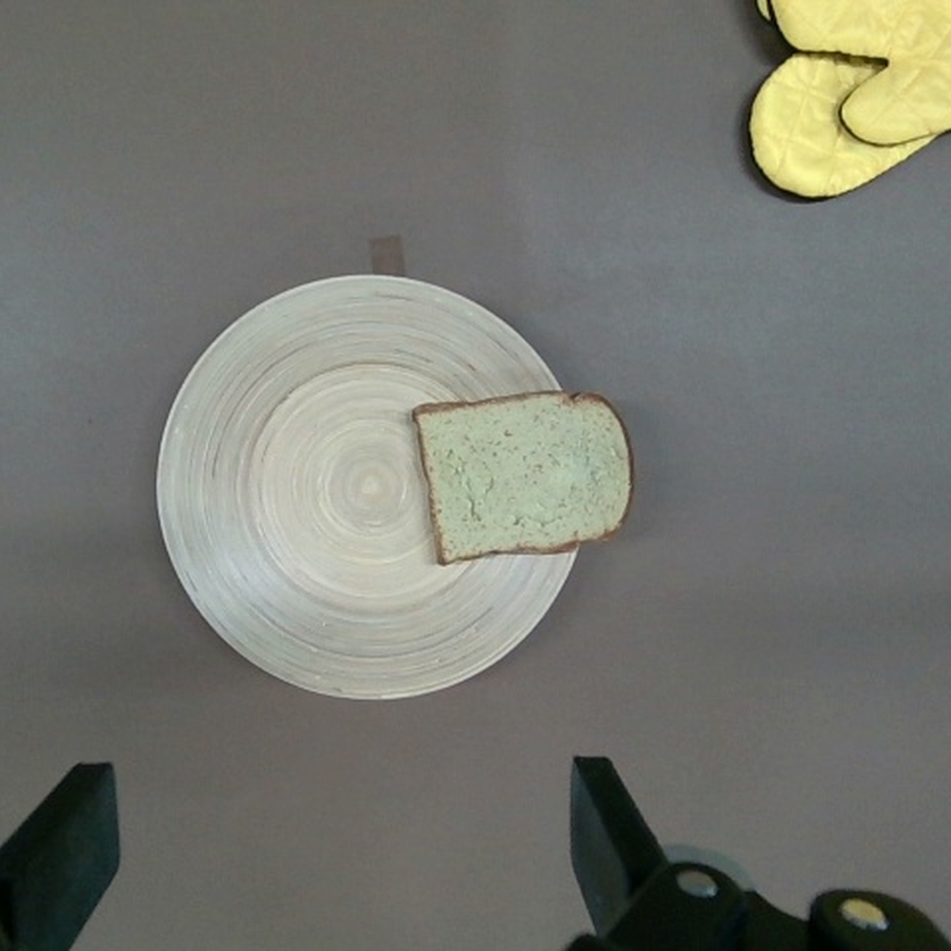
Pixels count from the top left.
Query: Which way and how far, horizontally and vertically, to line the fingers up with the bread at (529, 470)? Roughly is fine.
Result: 101 millimetres to the right, then 40 millimetres up
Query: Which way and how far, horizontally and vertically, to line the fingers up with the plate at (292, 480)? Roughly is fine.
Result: 68 millimetres to the left, then 29 millimetres up
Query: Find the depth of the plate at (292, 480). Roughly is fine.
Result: About 570 millimetres
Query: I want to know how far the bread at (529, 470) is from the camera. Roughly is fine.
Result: About 525 millimetres
